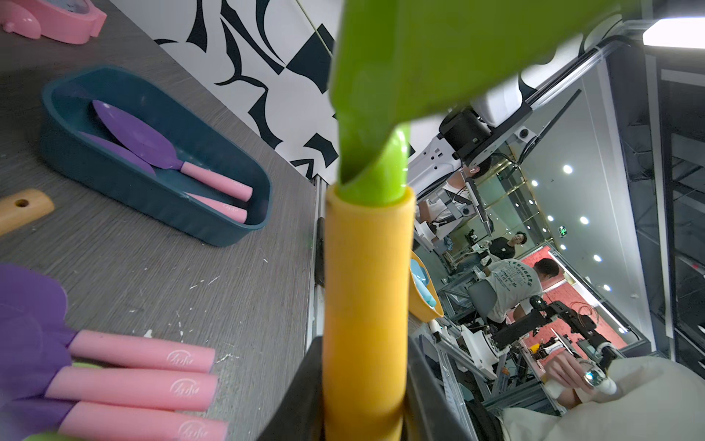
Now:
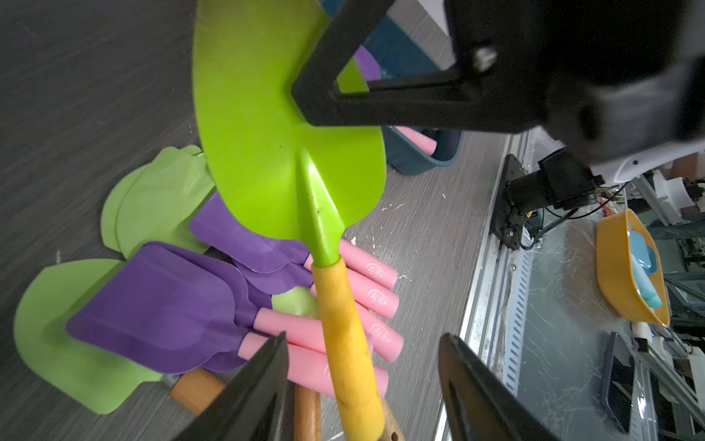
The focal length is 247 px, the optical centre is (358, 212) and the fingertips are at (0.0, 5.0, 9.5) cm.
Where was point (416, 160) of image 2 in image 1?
[226, 228]
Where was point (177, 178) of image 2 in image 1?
out of view
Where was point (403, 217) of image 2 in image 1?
[220, 291]
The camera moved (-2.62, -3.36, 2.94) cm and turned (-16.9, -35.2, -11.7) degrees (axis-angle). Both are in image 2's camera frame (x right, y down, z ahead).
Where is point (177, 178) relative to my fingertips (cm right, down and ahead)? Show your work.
In image 1: out of view, so can't triangulate
Estimated depth ≈ 20.9 cm
Right of the camera ≈ -15.4 cm
Down from the camera ≈ -2.7 cm
Offset = (right, down, depth) - fingertips = (-15.4, -2.7, 20.9) - (0.0, 5.0, 9.5) = (-15.4, -7.7, 11.4) cm
If I closed now, would that point be between the fingertips? no
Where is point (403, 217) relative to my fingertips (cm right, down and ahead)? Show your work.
In image 1: (220, 291)
Lens distortion: small
Without the rotation = (220, 291) rotated by (16.9, 35.2, 11.7) degrees = (382, 199)
Disparity in x = 382 - 403 = -21 px
Pixels from centre = 382 - 358 = 24 px
Depth = (focal length × move right - pixels from centre × move ahead) / disparity = (247 × (-2.62) - 24 × 2.94) / (-21) = (-647.14 - 70.56) / (-21) = -717.7 / (-21) = 34.2 cm
Right of the camera = (x - centre x) × depth / focal length = (403 - 358) × 34.2 / 247 = 6.2 cm
Down from the camera = (y - centre y) × depth / focal length = (217 - 212) × 34.2 / 247 = 0.7 cm
Offset = (right, down, depth) - fingertips = (6.2, 0.7, 34.2) - (0.0, 5.0, 9.5) = (6.2, -4.3, 24.7) cm
If I closed now, would that point be between the fingertips? no
